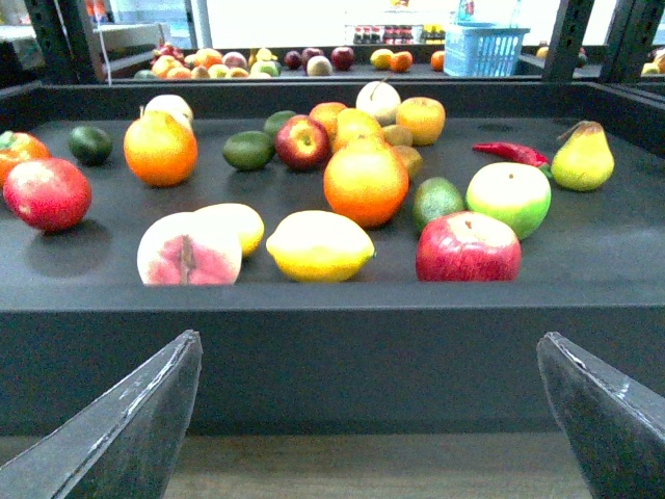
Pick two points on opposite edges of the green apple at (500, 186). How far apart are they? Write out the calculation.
Real span ≈ 8.3 cm
Endpoints: (476, 172), (547, 214)
Span in the image = √((547 - 476)² + (214 - 172)²) = 82 px
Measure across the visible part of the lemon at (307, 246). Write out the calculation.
Real span ≈ 9.1 cm
Endpoints: (266, 246), (374, 246)
Span in the image = 374 - 266 = 108 px
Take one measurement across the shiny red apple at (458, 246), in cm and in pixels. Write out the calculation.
Real span ≈ 7.7 cm
Endpoints: (418, 246), (520, 246)
Span in the image = 520 - 418 = 102 px
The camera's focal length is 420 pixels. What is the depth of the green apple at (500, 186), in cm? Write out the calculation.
Depth = focal length × real span / span in the image = 420 × 8.3 / 82 = 42.5 cm
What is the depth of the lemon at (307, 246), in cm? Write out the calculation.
Depth = focal length × real span / span in the image = 420 × 9.1 / 108 = 35.4 cm
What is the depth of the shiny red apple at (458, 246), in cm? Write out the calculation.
Depth = focal length × real span / span in the image = 420 × 7.7 / 102 = 31.7 cm
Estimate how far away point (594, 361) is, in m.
0.085
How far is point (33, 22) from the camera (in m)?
0.870
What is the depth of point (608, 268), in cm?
38.8
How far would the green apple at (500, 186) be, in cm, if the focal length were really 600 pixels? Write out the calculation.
Depth = focal length × real span / span in the image = 600 × 8.3 / 82 = 60.7 cm
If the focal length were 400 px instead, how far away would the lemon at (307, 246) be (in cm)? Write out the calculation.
Depth = focal length × real span / span in the image = 400 × 9.1 / 108 = 33.7 cm
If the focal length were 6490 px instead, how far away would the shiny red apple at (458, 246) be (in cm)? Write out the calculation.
Depth = focal length × real span / span in the image = 6490 × 7.7 / 102 = 489.9 cm
